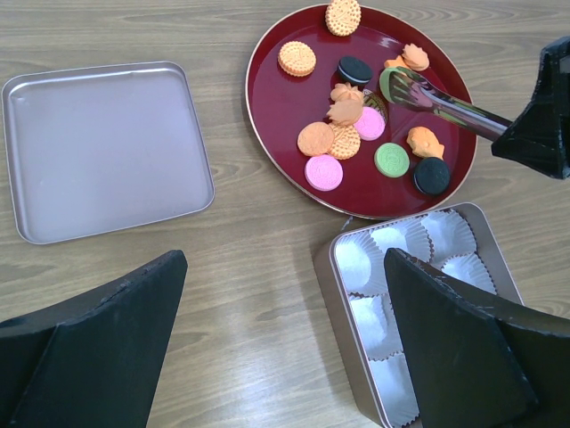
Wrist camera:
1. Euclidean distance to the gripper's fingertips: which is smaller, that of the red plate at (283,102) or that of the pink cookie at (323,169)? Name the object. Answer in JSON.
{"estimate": "pink cookie"}
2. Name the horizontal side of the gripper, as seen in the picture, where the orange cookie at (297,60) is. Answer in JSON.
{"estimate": "right"}
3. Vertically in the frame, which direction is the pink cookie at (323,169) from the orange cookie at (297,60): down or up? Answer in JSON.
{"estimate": "down"}
